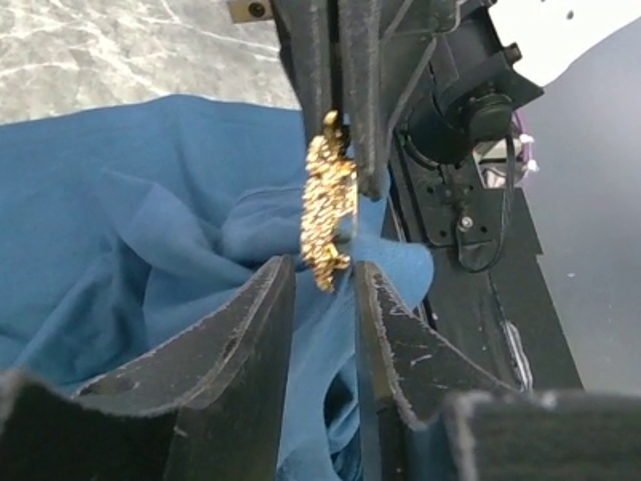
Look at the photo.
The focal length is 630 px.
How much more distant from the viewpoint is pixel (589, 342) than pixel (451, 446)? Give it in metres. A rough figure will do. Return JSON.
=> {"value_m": 0.49}
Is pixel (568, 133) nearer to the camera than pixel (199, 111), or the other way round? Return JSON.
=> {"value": "pixel (199, 111)"}
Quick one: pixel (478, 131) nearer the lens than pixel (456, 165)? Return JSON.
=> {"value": true}
